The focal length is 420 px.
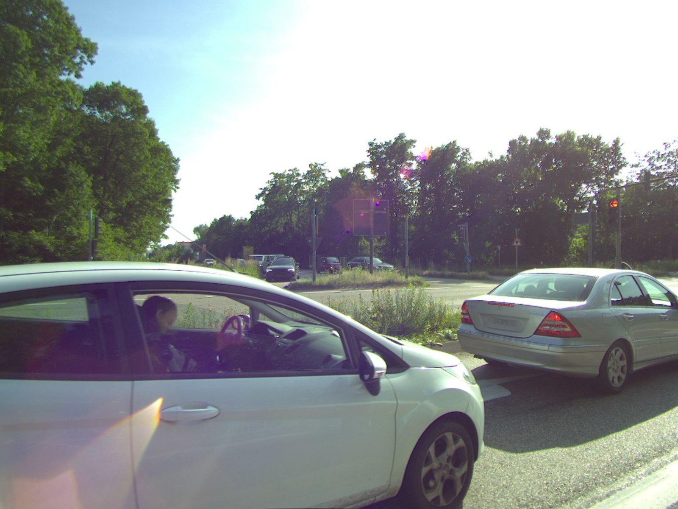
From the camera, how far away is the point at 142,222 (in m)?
49.2

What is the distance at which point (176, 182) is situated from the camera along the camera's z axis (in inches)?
3071

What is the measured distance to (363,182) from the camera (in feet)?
168

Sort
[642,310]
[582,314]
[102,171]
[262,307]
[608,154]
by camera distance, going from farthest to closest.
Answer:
[102,171] → [608,154] → [642,310] → [582,314] → [262,307]

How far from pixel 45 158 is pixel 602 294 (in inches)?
1754

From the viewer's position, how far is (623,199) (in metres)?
46.1

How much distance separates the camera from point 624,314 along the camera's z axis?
512 cm

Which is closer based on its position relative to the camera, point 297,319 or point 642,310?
point 297,319

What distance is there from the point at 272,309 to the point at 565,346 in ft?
10.7

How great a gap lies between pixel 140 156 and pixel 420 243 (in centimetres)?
3370

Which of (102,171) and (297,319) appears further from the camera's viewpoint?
(102,171)

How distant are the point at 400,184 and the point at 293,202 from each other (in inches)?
926

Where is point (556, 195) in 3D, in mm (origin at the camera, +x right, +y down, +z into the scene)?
(24400, -6364, 48521)

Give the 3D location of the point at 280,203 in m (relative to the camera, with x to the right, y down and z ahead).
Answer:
(-9.42, -7.78, 66.23)

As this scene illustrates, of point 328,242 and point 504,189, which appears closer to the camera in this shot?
point 504,189

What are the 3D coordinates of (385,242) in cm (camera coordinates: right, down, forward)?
(555, -136, 5107)

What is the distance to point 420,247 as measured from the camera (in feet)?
164

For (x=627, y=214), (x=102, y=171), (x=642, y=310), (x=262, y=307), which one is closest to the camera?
(x=262, y=307)

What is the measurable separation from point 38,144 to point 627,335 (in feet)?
147

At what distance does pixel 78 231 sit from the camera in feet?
114

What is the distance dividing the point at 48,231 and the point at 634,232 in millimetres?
60618

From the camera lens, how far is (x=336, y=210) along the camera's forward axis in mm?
57190

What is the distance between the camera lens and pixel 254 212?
71.7 meters
